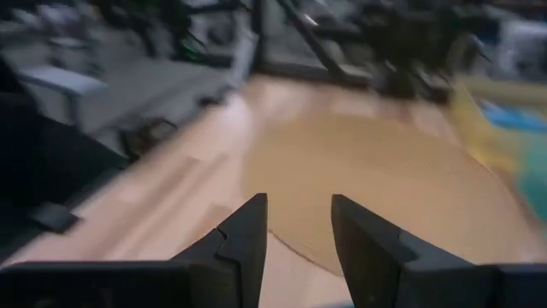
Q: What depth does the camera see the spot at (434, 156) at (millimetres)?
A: 448
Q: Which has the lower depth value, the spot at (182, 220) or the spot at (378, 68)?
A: spot at (182, 220)
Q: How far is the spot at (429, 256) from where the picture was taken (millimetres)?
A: 60
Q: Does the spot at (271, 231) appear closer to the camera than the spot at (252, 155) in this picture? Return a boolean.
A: True
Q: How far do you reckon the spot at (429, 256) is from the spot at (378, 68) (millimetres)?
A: 677
